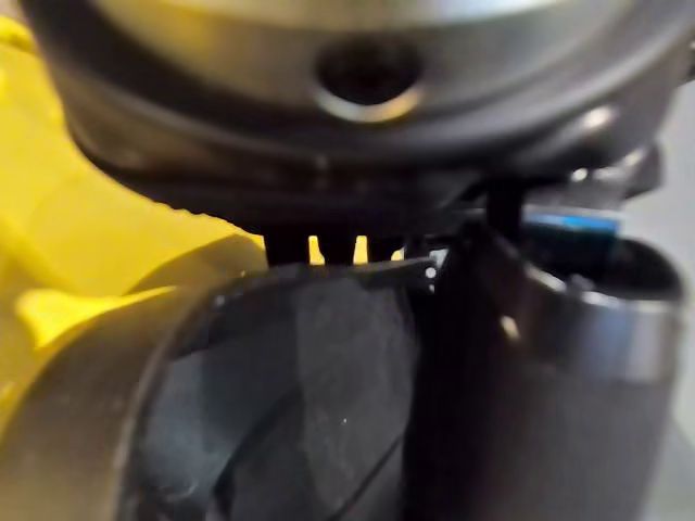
distance camera pixel (407,276)
(in mm) Roughly is fine.

92

How far does the camera sit from pixel (141,357)? (in mm) Roughly is fine.

61

Point to any housing, then give the depth in mm.

(293,402), 78 millimetres

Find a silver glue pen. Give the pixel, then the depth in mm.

no silver glue pen visible

